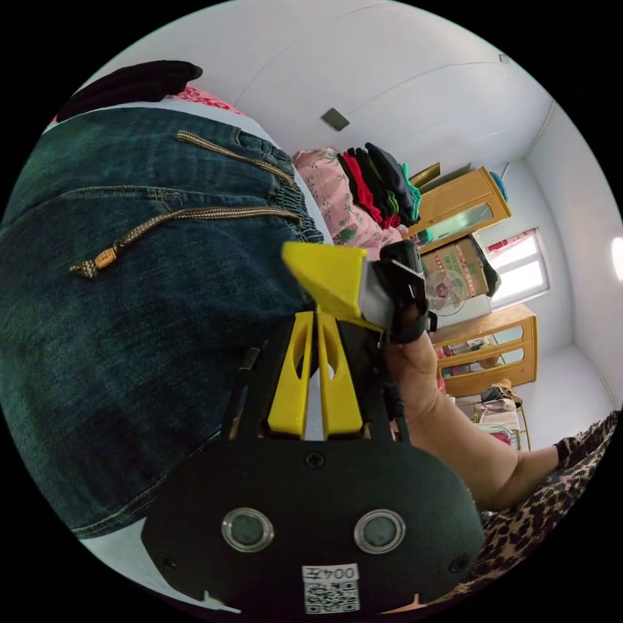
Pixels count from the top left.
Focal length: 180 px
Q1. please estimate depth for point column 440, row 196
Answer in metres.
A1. 1.39

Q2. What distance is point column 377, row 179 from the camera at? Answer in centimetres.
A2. 69

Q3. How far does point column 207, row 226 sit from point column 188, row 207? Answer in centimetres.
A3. 3

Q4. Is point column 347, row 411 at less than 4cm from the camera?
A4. no

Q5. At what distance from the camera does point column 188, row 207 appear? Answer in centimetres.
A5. 14

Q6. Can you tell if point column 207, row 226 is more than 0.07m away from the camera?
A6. yes

